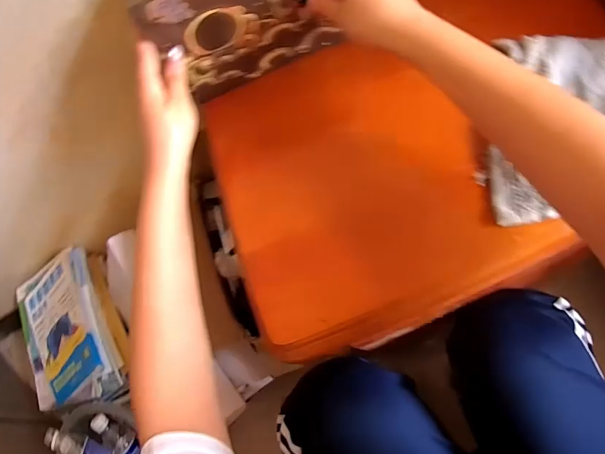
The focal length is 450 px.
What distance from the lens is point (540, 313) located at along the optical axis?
1.310ft

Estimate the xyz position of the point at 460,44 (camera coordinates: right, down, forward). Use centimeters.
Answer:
(9.8, -11.9, 25.6)

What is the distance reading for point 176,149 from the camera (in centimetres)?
36.4

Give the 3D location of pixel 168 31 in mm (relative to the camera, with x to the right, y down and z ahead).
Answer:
(-127, -167, 356)

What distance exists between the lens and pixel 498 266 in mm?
312

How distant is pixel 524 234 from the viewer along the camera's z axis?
0.311 m

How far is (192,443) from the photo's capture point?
292 millimetres

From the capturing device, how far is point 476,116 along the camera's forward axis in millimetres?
259

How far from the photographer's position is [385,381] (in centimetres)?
45.0

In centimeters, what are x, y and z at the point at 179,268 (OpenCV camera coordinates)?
(-10.1, 3.4, 35.3)

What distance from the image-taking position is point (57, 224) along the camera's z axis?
2.661ft

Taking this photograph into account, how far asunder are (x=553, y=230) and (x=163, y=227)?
31.5 cm

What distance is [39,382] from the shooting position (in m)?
0.738
